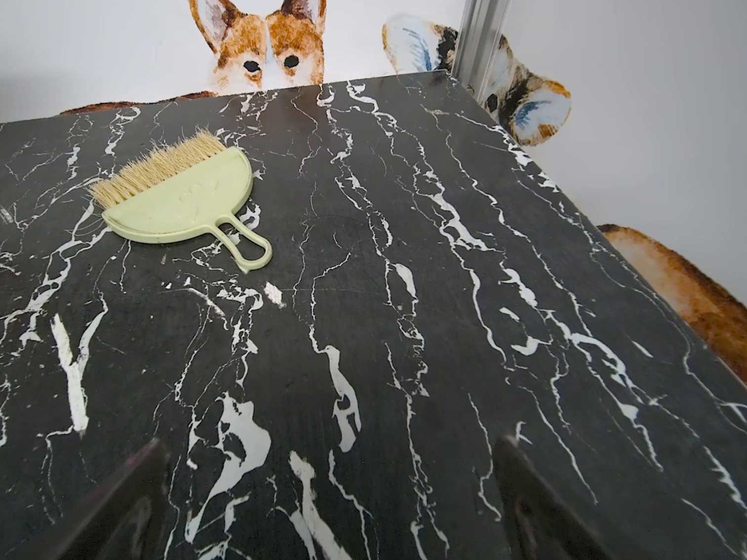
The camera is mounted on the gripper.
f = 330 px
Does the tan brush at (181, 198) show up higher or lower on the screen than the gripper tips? higher
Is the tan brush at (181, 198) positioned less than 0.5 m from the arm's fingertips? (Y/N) Y
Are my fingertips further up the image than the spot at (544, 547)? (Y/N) Y
